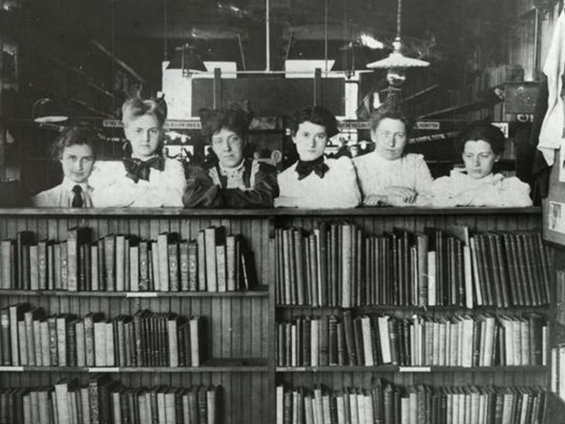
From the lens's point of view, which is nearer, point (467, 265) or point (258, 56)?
point (467, 265)

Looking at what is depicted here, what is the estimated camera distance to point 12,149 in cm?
413

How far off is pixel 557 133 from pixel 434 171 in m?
0.74

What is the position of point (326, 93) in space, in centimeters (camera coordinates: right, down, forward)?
(28, -74, 440)

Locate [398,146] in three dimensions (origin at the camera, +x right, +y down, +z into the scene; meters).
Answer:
(0.68, -0.38, 4.09)

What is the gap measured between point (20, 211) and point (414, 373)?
7.68 ft

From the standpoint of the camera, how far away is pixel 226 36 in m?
4.50

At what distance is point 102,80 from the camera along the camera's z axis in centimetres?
445

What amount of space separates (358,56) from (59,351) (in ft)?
8.28

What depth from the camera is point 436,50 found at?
15.9 ft

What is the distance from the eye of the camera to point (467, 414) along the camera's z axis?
12.2ft

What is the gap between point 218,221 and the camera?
12.9ft

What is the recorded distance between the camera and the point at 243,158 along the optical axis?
4075 millimetres

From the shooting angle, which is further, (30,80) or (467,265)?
(30,80)

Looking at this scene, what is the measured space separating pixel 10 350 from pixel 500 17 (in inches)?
144

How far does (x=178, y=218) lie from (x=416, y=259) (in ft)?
4.34

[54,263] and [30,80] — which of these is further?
[30,80]

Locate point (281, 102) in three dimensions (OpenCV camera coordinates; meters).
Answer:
(-0.01, -0.68, 4.36)

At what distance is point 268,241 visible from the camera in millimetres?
3730

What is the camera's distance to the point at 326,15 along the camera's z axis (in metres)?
4.43

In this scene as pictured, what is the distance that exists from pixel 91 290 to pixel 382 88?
2.22m
